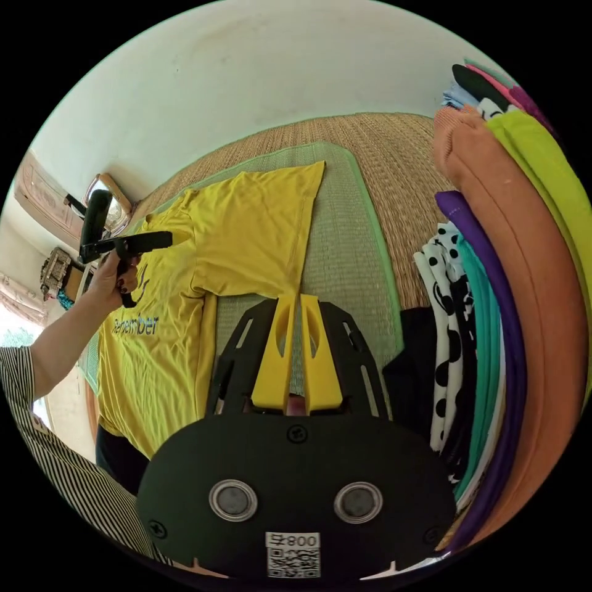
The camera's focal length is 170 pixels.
1. Can you tell me whether the spot at pixel column 418, row 412 or the spot at pixel column 323, row 227 is closer to the camera?
the spot at pixel column 418, row 412
2. Can you tell how far the spot at pixel column 186, row 262 is from the camera?
12.9 inches
3. So how far is the spot at pixel column 418, row 412 from the spot at pixel column 186, row 262?
18.4 inches
4. which one closer to camera, the spot at pixel column 362, row 282 or the spot at pixel column 304, row 211?
the spot at pixel column 362, row 282
5. Find the distance between the spot at pixel column 223, row 166 and the spot at pixel column 323, row 227.
18.9 inches
6. What distance is the spot at pixel column 223, row 166 from the camera at?
17.5 inches
7. What's the z-distance of the spot at pixel column 445, row 368 from the camera?
5.2 inches
